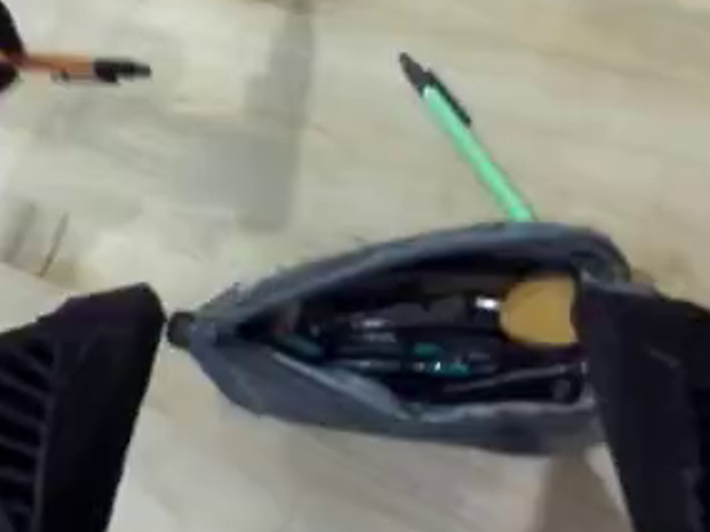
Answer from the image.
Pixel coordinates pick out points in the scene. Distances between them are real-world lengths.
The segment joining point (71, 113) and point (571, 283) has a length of 379 mm.
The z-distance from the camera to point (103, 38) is 651 mm.
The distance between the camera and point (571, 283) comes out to 446 mm.
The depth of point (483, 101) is 529 mm.
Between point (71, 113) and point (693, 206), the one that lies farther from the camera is point (71, 113).
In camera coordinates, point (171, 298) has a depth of 566 mm.
